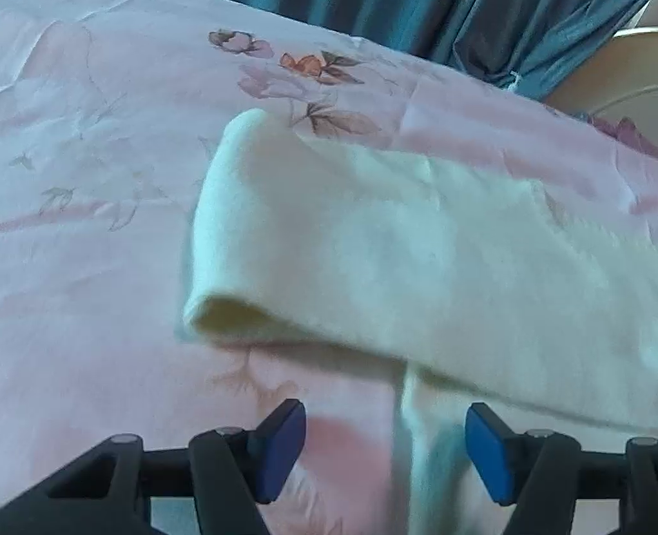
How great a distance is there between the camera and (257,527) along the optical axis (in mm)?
66

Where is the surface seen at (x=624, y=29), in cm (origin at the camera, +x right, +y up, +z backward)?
(95.7, 83.1, -124.2)

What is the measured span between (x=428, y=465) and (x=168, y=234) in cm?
13.5

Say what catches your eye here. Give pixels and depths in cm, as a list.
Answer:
- pink floral bedsheet [46, 133]: 21.8 cm
- sweater [401, 262]: 20.3 cm

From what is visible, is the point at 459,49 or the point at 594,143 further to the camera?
the point at 459,49

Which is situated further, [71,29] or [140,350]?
[71,29]

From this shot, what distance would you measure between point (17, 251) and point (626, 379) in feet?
0.933

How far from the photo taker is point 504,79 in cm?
142.5

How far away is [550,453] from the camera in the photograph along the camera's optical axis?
86mm

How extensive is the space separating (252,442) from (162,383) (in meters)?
0.057

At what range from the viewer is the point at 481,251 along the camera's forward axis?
0.243 metres

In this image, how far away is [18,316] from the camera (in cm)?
14.5

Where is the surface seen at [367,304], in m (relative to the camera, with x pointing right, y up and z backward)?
(0.014, -0.014, -0.183)

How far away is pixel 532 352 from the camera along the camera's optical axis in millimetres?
198

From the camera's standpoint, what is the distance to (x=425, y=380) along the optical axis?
171 mm

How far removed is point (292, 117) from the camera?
0.288m

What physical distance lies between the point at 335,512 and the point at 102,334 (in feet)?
0.318

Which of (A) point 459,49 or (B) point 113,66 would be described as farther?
(A) point 459,49
